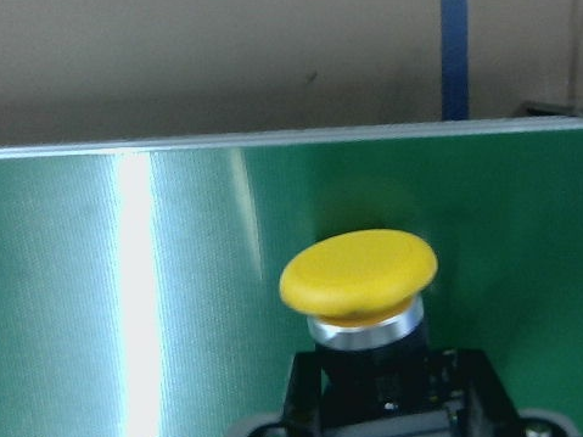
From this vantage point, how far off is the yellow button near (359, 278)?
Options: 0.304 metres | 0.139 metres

0.139 metres

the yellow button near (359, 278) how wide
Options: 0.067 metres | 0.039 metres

0.039 metres

